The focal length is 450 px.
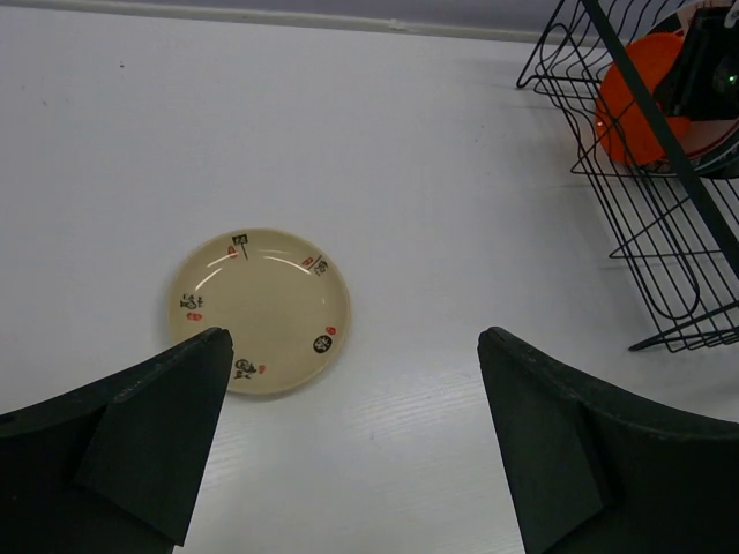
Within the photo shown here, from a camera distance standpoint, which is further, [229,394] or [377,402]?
[377,402]

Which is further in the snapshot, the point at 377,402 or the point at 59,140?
the point at 59,140

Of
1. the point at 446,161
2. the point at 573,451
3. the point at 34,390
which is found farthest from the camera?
the point at 446,161

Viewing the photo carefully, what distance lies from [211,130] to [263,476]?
338 millimetres

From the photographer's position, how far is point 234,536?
1.029 feet

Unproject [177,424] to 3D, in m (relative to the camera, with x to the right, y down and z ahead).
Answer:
(-0.048, 0.034, 0.109)

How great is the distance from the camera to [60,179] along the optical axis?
0.399 m

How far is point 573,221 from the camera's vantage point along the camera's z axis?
1.748 ft

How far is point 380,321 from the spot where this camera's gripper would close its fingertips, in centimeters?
26.6

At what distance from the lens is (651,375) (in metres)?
0.462

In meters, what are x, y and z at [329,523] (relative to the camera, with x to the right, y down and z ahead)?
(-0.032, 0.177, 0.331)

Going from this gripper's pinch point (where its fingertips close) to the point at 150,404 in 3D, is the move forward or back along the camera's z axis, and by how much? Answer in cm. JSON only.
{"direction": "back", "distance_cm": 5.3}

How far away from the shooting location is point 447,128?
55.1 centimetres

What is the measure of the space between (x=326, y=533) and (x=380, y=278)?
0.721ft

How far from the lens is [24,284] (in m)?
0.353

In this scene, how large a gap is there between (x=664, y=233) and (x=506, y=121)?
0.795ft

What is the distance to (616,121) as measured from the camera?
1.790 feet

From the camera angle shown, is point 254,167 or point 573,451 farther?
point 254,167

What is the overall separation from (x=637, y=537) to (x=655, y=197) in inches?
25.01

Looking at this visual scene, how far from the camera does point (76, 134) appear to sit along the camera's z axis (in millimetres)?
423

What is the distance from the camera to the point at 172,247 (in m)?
0.396

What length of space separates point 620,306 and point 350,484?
1.146ft

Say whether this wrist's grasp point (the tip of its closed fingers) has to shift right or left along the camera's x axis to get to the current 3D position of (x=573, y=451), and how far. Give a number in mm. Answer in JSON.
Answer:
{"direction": "right", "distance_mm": 43}

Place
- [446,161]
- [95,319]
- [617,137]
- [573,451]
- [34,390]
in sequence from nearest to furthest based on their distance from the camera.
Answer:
[573,451], [34,390], [95,319], [446,161], [617,137]

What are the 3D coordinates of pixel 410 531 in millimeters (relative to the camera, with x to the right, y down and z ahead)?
(29, 189, 342)

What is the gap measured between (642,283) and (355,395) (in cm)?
32.6

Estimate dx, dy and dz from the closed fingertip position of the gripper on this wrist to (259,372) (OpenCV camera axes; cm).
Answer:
(-8.6, 5.5, 21.4)
